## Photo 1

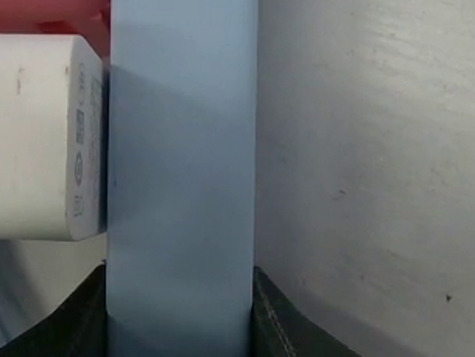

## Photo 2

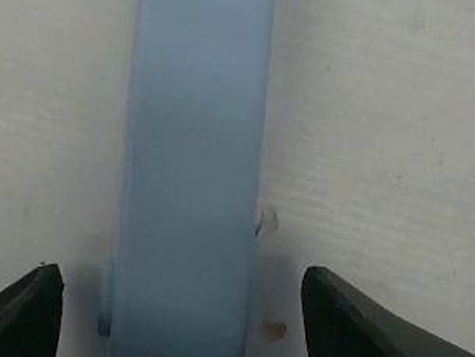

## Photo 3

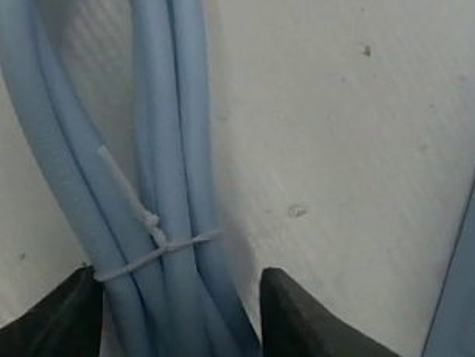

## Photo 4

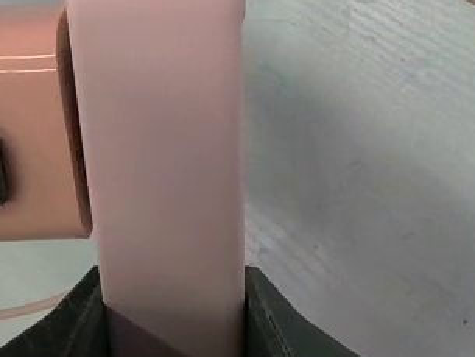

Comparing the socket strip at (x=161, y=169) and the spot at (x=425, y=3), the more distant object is the spot at (x=425, y=3).
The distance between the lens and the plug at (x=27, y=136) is 9.8 cm.
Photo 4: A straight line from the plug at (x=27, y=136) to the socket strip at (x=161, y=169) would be 2.3 cm long.
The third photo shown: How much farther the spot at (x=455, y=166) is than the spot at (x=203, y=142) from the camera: 2.9 cm.
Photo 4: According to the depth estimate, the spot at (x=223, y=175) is 10.3 cm from the camera.
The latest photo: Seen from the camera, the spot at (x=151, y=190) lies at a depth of 10.3 cm.
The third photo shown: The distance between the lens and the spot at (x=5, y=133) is 14.8 cm.
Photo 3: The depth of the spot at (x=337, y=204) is 16.6 cm.
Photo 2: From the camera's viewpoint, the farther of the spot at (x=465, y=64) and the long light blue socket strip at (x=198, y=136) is the spot at (x=465, y=64).
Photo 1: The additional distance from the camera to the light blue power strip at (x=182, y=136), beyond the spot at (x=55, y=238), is 2.1 cm.
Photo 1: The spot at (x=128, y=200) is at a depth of 10.9 cm.
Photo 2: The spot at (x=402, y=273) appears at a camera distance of 16.2 cm.
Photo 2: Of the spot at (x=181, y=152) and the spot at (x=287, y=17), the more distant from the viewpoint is the spot at (x=287, y=17).
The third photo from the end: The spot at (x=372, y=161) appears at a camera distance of 16.2 cm.
